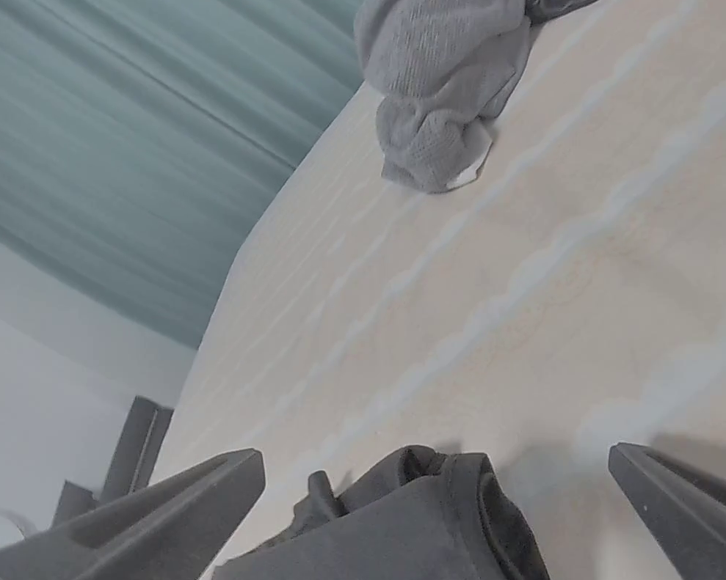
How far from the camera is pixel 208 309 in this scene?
229.7 cm

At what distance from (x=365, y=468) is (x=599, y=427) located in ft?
0.42

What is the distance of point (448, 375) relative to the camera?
0.18 metres

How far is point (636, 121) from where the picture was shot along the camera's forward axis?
136 millimetres

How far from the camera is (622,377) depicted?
4.04 inches

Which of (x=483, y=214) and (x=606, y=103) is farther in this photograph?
(x=483, y=214)

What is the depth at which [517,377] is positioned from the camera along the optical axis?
141mm

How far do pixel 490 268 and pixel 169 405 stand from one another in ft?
8.52

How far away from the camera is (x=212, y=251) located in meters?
1.99

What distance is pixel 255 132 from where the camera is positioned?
4.959ft

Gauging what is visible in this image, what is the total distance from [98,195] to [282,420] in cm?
202.4

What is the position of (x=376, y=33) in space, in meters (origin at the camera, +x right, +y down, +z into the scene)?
(0.006, -0.221, 0.289)

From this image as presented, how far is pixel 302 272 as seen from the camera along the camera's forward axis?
491 millimetres

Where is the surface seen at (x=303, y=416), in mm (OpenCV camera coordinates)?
(-47, 98, 293)

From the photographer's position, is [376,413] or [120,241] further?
[120,241]

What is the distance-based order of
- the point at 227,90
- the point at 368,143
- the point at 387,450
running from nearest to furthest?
1. the point at 387,450
2. the point at 368,143
3. the point at 227,90

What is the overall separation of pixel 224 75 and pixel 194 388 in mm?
1177

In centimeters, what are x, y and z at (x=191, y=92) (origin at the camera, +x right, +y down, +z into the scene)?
(-72.8, -78.7, 140.4)

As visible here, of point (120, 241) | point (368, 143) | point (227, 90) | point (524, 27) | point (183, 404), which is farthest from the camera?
point (120, 241)

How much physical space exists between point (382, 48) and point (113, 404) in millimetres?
2837

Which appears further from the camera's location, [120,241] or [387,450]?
[120,241]

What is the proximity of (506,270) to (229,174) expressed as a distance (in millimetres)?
1707

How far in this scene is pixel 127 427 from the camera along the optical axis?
2.10m
